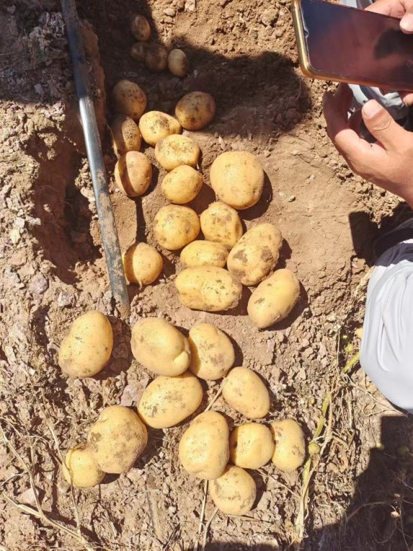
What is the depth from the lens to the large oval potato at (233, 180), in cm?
79.5
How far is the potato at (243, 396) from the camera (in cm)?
73.1
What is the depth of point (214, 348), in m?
0.735
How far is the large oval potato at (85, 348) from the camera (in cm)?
69.8
